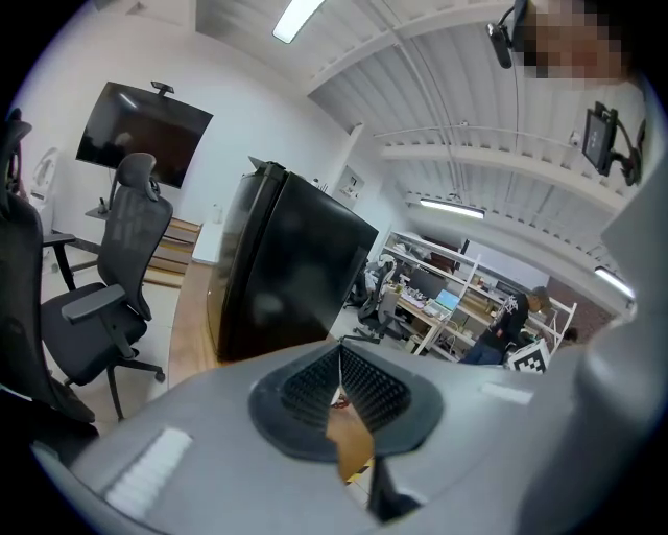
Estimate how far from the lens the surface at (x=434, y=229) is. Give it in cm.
approx. 386.2 cm
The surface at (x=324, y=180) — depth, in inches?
approx. 81.9 in
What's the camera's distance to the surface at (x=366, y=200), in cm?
approx. 253.7 cm
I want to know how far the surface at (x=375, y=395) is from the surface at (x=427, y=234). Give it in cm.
approx. 552.0 cm
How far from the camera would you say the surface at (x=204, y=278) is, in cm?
approx. 59.1 cm
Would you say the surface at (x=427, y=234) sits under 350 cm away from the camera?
no
